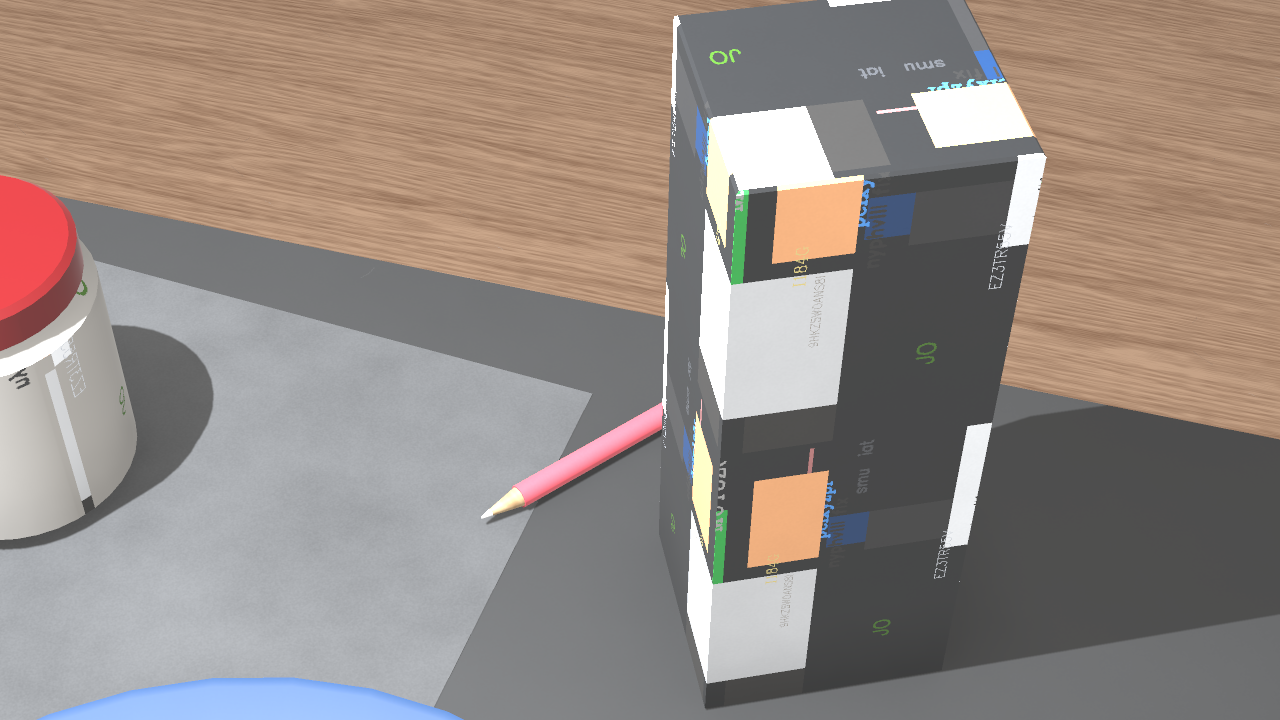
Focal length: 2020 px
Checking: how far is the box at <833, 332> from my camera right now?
488 mm
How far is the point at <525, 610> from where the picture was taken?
619 mm
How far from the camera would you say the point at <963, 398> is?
516 mm
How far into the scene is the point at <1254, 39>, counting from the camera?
2001 mm
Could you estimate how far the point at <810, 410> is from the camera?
507 mm
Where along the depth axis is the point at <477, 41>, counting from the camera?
1984 mm
